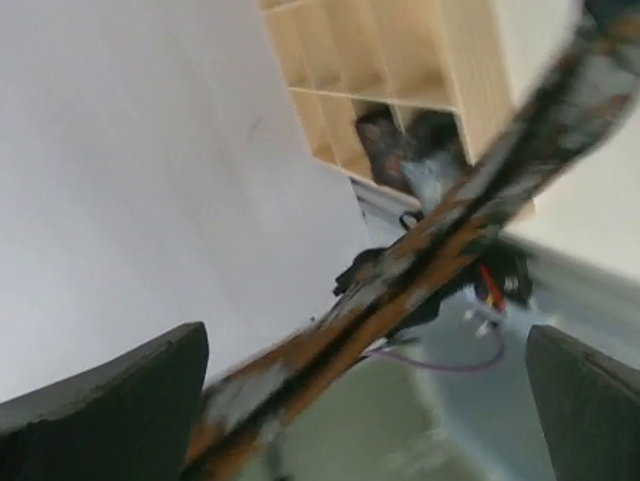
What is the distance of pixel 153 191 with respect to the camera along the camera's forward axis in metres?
0.80

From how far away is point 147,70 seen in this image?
2.442ft

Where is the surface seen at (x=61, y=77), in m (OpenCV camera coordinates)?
(-0.317, -0.201, 0.711)

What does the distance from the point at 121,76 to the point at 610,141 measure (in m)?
0.59

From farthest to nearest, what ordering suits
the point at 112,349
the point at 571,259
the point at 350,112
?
the point at 112,349, the point at 350,112, the point at 571,259

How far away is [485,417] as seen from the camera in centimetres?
82.4

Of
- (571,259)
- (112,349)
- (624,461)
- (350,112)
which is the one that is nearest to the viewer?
(624,461)

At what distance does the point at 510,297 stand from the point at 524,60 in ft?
0.88

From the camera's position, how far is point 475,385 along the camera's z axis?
2.625 feet

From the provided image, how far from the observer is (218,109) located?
796mm

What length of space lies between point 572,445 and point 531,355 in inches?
0.99

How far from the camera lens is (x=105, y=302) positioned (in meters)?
0.83

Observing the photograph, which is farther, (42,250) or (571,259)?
(42,250)

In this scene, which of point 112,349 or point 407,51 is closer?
point 407,51

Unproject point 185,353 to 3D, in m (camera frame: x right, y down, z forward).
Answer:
(-0.026, 0.022, 0.113)

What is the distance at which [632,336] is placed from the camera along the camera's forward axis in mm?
480

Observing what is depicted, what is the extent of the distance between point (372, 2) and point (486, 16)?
11.9 centimetres

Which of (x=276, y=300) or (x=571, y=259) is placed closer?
(x=571, y=259)

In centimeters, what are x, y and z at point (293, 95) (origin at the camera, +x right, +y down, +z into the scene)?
(-3.5, -21.2, 81.6)

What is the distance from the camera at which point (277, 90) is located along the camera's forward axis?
819 mm

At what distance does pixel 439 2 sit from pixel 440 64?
0.10m

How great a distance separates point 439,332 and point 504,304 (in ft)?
0.73

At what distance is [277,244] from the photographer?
90.0 cm
